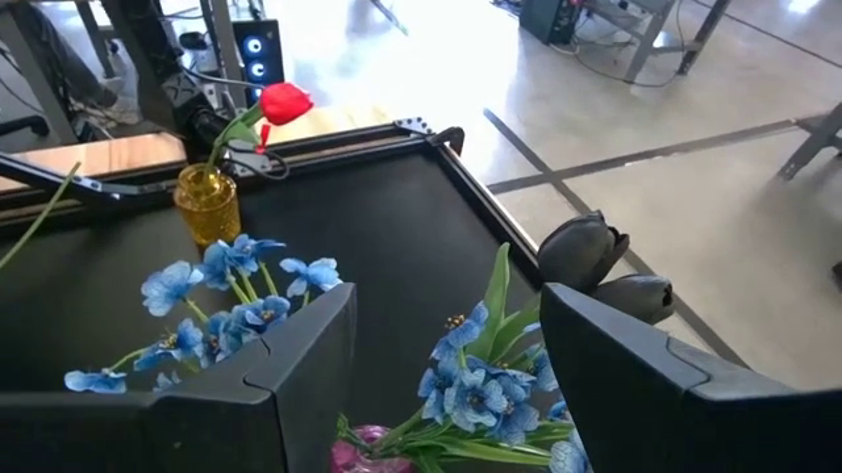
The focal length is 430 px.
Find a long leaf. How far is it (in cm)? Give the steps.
Location: (497, 284)
Opposite edges: (478, 356), (507, 262)
Span in the image = √((507 − 478)² + (356 − 262)²) = 98 px
True span ≈ 5.7 cm
Distance from the camera = focal length × true span ÷ span in the image = 430 × 5.7 ÷ 98 = 25.0 cm
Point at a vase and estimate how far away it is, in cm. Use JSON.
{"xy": [205, 191], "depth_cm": 53.1}
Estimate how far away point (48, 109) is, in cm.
136.9
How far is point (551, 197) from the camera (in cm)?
201.0
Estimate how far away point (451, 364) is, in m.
0.229
